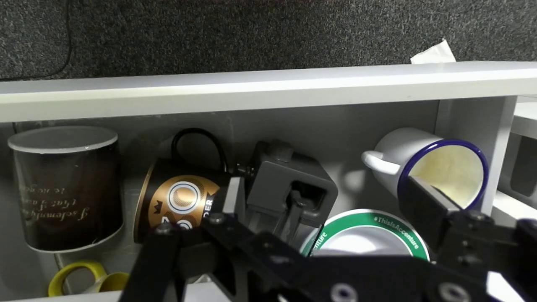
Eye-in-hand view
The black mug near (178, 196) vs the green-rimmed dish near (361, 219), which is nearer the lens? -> The black mug is the nearer one.
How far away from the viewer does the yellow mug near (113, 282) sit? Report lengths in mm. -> 334mm.
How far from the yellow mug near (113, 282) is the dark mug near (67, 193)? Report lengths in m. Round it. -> My estimate is 0.14m.
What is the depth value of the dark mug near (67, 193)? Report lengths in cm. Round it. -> Approximately 25cm.
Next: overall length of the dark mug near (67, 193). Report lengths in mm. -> Approximately 122mm.
